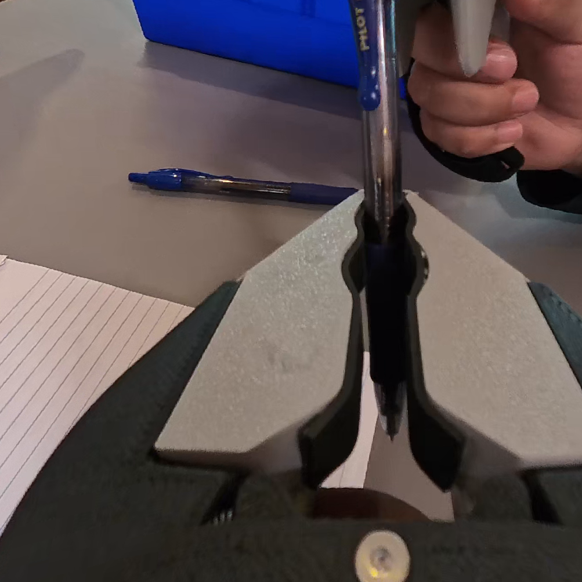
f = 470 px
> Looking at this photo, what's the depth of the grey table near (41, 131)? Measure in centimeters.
Roughly 31.2 cm from the viewpoint.
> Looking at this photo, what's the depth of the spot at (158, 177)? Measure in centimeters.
Approximately 27.8 cm.
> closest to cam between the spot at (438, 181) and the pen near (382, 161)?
The pen near (382, 161), I think.
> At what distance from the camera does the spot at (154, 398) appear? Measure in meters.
0.080 m, roughly.
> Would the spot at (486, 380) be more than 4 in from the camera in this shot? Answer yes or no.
no
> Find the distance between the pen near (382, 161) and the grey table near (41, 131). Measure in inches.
Around 10.7 in, point to point.
